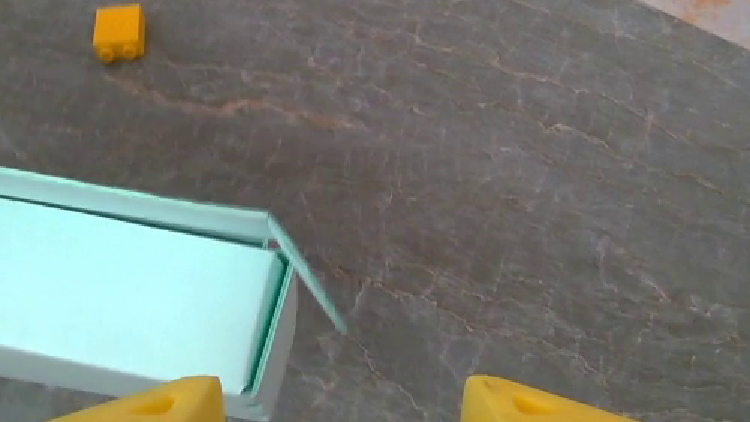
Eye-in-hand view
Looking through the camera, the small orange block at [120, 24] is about 17in away.
